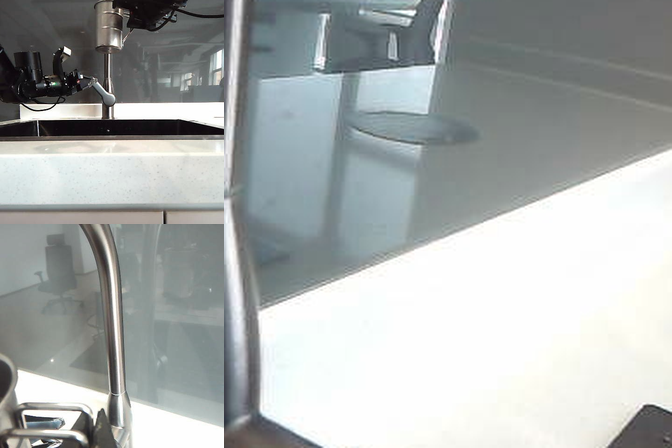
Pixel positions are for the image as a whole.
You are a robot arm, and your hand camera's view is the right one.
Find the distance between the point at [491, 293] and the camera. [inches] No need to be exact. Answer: 19 in
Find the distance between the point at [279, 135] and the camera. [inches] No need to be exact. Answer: 12 in
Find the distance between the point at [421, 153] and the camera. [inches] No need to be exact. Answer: 16 in
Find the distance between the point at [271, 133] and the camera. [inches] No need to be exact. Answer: 12 in
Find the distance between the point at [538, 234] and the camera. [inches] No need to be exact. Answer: 21 in
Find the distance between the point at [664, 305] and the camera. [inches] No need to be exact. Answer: 21 in
